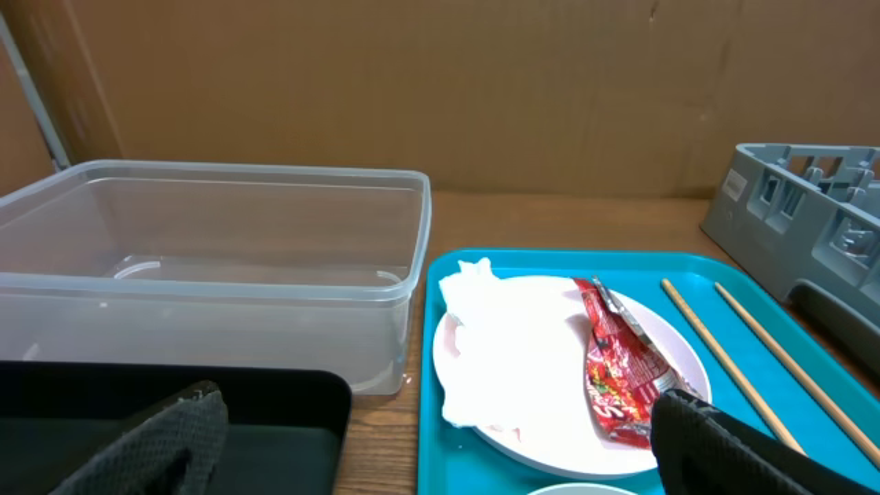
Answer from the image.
Best lateral move for the gripper to clear the teal tray at pixel x=465, y=468: left.
Decreasing the gripper's distance from the white plate at pixel x=564, y=448 requires a lateral move to the right.
